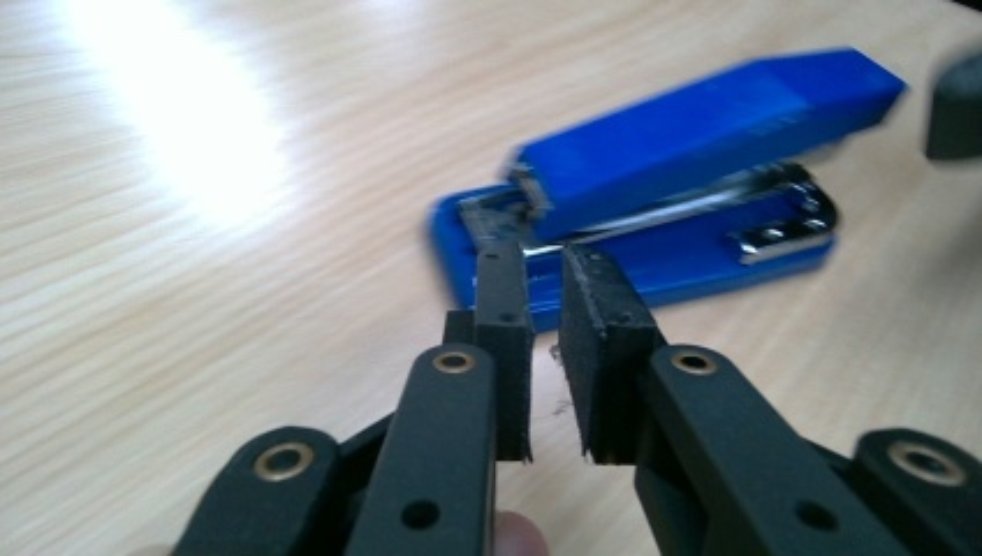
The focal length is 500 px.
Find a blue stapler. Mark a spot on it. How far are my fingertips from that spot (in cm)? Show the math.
Where the fingertips would meet: pixel (536, 287), depth ≈ 11.2 cm
Blue stapler: pixel (663, 184), depth ≈ 12.9 cm
Ahead = object depth − fingertip depth = 12.9 − 11.2 = 1.7 cm
Right of the fingertips ≈ 3.5 cm
Down from the fingertips ≈ -2.6 cm
Total distance = √(ahead² + right² + down²) = √(1.7² + 3.5² + (-2.6)²) = 4.7 cm
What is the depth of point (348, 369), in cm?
12.6
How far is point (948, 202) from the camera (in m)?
0.202
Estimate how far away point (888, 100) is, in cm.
13.6
